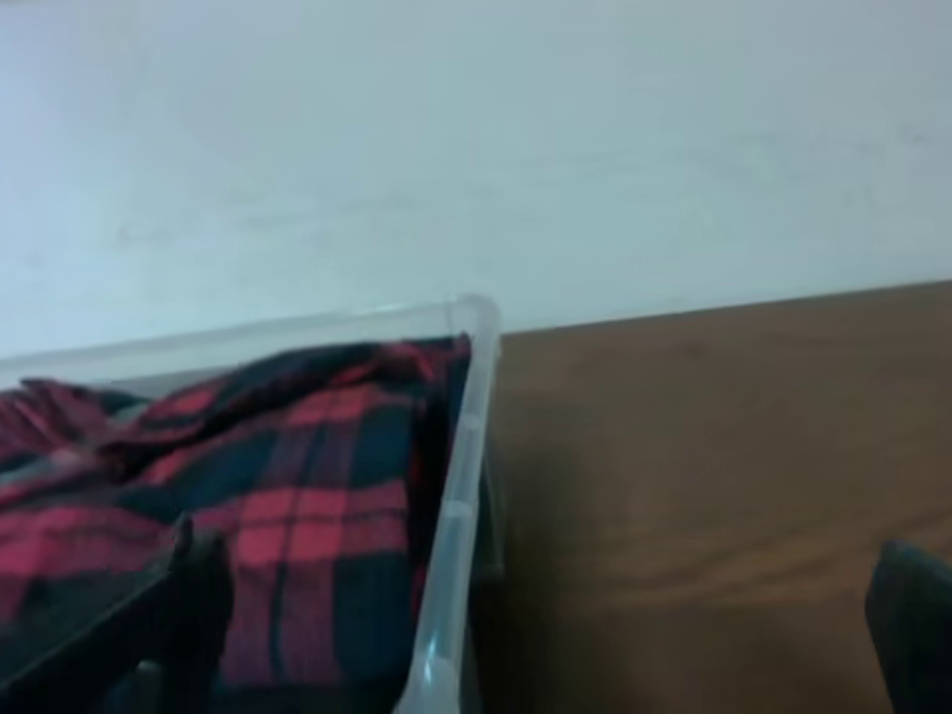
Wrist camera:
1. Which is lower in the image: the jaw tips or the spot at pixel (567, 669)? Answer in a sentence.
The spot at pixel (567, 669) is lower in the image.
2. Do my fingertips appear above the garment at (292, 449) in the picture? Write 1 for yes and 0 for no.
0.
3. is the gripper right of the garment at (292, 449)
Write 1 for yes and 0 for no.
1
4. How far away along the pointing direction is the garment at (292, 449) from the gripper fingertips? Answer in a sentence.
The remaining forward travel before the fingers are even with the garment at (292, 449) is 0.108 m.
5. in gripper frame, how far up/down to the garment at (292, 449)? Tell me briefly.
Move the gripper 0.046 m down.
